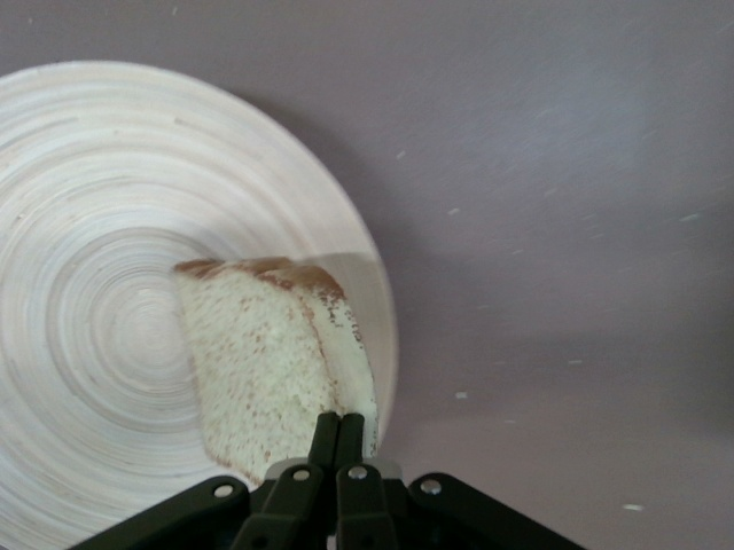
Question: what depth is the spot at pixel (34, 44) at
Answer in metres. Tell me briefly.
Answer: About 0.258 m from the camera.

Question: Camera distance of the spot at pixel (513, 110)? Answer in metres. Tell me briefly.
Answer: Depth: 0.252 m.

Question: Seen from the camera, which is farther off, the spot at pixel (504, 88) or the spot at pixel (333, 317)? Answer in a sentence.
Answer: That would be the spot at pixel (504, 88).

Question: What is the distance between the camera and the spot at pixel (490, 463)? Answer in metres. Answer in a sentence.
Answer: Its depth is about 0.293 m.

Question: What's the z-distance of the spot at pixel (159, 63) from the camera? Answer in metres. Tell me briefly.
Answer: Looks like 0.257 m.

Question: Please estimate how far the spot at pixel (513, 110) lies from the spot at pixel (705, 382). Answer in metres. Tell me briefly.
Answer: Roughly 0.210 m.

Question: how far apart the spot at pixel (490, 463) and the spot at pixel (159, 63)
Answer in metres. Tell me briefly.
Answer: Approximately 0.323 m.

